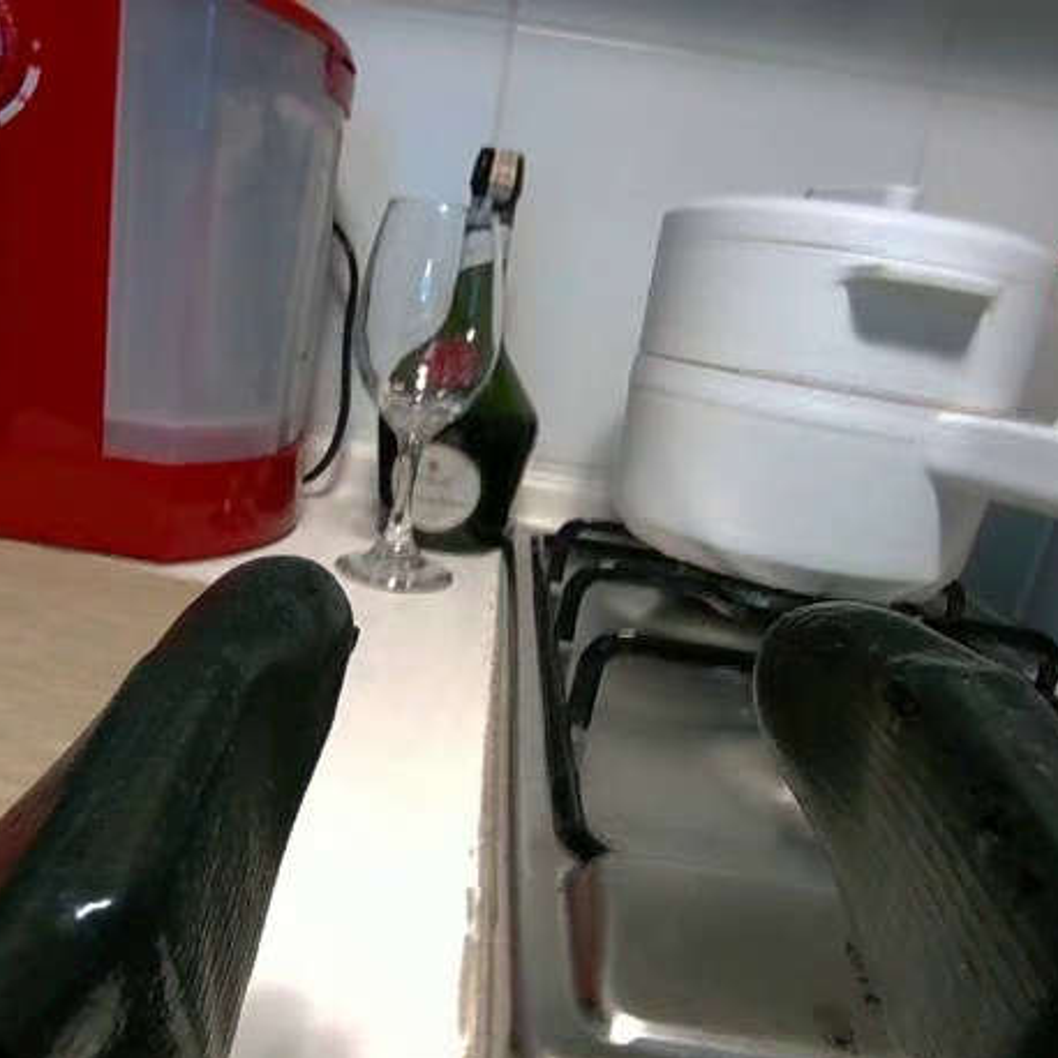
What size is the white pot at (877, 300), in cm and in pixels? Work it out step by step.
Actual size ≈ 17.6 cm
Opposite edges: (658, 262), (1038, 329)
Apparent size = √((1038 - 658)² + (329 - 262)²) = 386 px
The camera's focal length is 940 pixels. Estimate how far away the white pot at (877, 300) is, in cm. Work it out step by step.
Depth = focal length · actual size / apparent size = 940 · 17.6 / 386 = 42.9 cm
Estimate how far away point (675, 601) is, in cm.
47.8
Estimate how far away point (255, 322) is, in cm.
49.0
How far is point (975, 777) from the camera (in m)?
0.066
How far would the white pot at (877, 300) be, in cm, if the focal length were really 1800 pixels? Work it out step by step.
Depth = focal length · actual size / apparent size = 1800 · 17.6 / 386 = 82.1 cm
